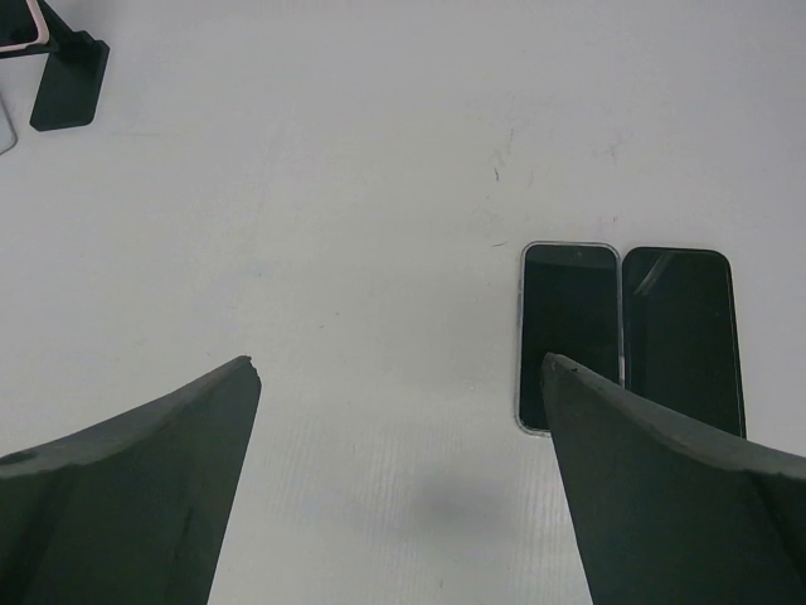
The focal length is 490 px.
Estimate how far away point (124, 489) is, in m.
0.080
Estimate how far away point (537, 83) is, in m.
0.457
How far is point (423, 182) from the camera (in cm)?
43.7
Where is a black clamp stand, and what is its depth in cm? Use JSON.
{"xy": [68, 93], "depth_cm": 53.4}
